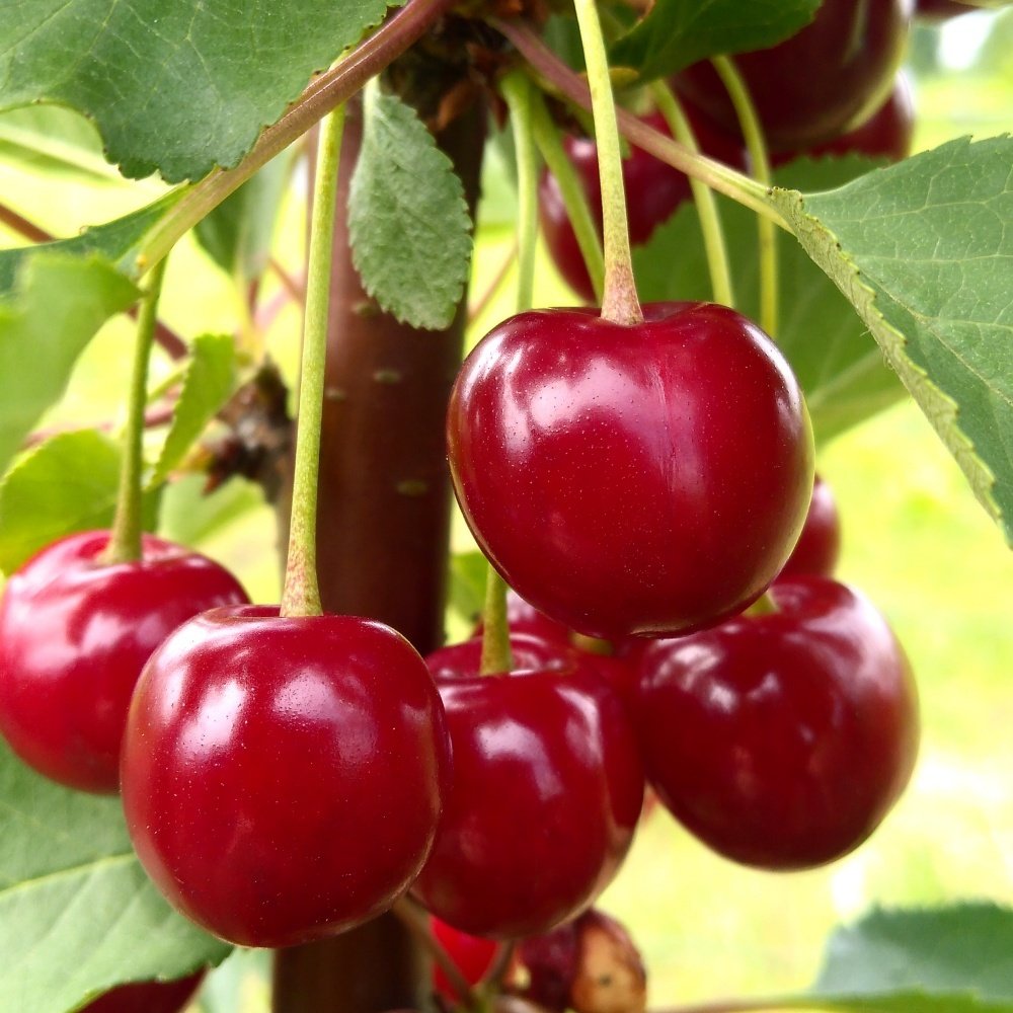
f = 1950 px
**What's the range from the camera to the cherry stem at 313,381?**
about 13.5cm

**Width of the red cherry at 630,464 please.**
about 2.3cm

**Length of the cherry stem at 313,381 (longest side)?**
about 3.5cm

